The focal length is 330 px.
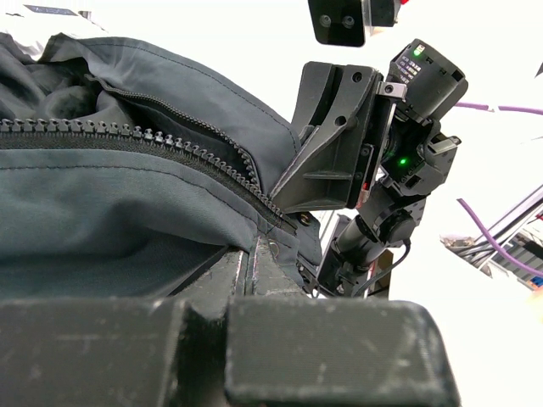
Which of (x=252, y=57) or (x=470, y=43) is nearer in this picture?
(x=470, y=43)

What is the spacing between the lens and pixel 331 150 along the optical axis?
22.2 cm

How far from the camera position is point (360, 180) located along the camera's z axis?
236 millimetres

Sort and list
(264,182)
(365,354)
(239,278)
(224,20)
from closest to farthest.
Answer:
(365,354), (239,278), (264,182), (224,20)

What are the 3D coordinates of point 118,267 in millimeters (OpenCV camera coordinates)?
(-53, 22, 120)

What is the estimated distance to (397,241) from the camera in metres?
0.426

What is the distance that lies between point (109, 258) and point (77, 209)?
0.021m

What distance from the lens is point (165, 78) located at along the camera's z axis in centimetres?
20.2

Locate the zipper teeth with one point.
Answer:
(170, 144)

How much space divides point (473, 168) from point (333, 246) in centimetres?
37.1

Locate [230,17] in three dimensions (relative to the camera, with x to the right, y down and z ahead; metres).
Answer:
(-0.073, -0.394, 0.688)

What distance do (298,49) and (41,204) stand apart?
660mm

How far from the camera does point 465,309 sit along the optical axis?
0.558 metres

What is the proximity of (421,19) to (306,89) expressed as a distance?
47.7 cm

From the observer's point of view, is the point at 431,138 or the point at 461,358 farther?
the point at 461,358

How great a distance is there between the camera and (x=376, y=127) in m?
0.235

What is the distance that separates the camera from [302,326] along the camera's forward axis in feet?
0.108

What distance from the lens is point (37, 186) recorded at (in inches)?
4.04
